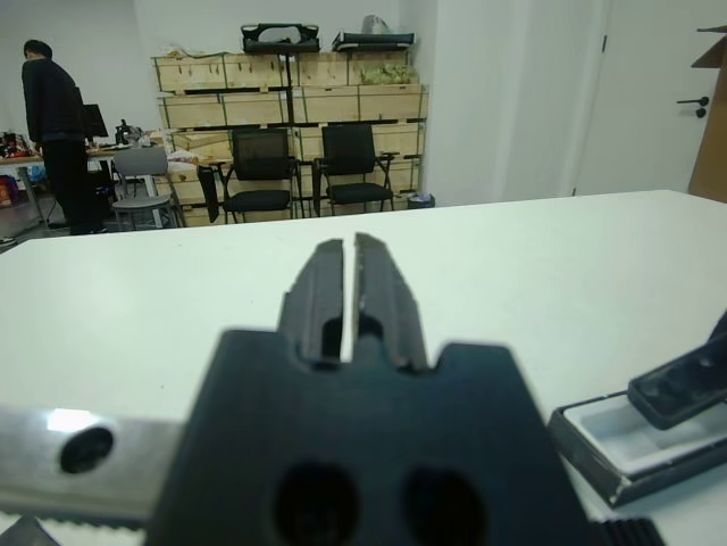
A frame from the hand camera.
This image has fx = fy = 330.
Input: closer one? the point at (410,106) / the point at (696,163)
Output: the point at (696,163)
Input: The point at (600,102) is how far from the camera? No need to be exact.
Output: 8 ft
Input: How far does the point at (410,106) sit from the point at (92,112)? No need to be exact.
Output: 11 ft
Input: what is distance of the point at (449,75) to the camera
No need to be exact.
Output: 9 ft
